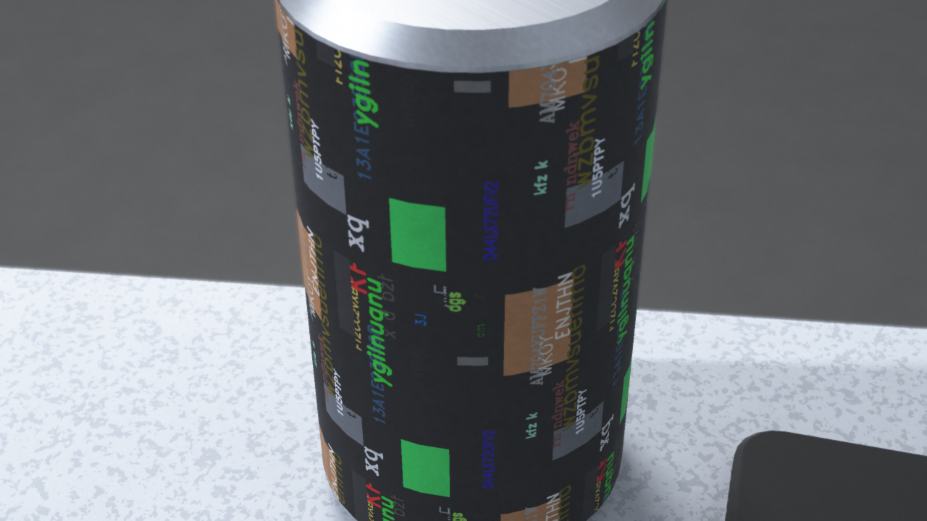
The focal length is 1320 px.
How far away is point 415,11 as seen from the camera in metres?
0.20

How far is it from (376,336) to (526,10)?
0.219ft

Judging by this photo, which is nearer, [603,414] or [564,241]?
[564,241]

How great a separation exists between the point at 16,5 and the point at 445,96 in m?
1.73

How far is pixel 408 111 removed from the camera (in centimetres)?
20.1

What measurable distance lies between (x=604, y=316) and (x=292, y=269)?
1109 millimetres

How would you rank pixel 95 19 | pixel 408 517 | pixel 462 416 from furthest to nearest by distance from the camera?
pixel 95 19
pixel 408 517
pixel 462 416

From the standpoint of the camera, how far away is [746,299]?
1.29m

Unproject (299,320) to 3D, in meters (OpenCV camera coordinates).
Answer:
(-0.041, 0.015, 0.331)

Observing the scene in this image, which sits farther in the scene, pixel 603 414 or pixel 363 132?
pixel 603 414

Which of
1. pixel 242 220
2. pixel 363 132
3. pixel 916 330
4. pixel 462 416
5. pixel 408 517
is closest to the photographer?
pixel 363 132

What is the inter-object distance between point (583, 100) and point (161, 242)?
1210 millimetres

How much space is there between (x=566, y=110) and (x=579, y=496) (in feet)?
0.31

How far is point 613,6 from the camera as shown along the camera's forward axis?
203mm

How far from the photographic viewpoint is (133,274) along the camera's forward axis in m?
1.32

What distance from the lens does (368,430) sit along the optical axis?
0.824ft

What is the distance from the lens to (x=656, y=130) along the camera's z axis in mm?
1531

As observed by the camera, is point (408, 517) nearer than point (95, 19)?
Yes

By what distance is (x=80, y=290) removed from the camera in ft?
1.12

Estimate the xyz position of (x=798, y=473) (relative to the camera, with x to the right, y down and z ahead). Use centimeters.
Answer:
(7.1, 4.5, 27.8)

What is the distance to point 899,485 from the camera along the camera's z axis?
27.5 centimetres

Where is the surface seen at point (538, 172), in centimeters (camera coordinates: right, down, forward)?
(1.2, -1.4, 20.9)

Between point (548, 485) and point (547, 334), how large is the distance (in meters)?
0.04
